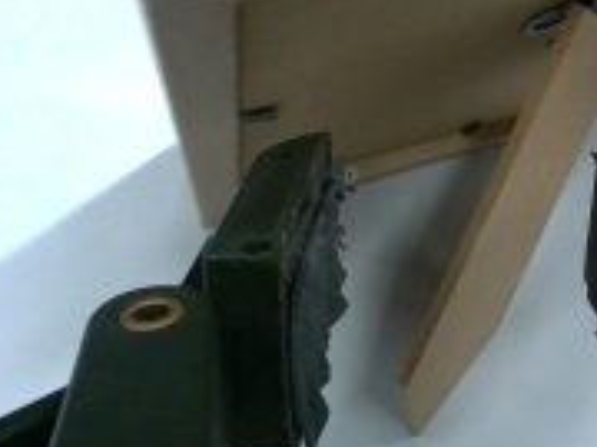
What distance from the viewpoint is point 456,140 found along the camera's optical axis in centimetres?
17.8

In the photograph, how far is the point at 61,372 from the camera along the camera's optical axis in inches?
6.31

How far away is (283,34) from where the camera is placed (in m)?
0.084

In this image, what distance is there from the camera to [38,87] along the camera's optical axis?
20.6 centimetres

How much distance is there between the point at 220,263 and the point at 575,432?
0.348 feet

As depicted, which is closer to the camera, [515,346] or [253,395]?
[253,395]

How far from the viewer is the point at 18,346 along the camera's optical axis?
16.4 cm

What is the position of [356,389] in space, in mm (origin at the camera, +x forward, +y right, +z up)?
(154, 13, -35)

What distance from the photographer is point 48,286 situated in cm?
17.2

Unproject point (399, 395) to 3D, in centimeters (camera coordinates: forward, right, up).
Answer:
(15.2, 2.2, -3.6)

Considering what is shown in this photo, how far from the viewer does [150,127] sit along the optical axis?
196 mm

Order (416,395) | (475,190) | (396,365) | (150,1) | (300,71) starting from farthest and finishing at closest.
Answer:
(475,190)
(396,365)
(416,395)
(300,71)
(150,1)

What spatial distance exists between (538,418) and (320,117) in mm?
79

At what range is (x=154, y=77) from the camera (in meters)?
0.205

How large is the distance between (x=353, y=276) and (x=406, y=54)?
0.077m

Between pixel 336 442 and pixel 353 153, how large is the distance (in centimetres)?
6.3

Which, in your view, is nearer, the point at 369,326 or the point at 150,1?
the point at 150,1

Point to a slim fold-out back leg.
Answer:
[509,223]
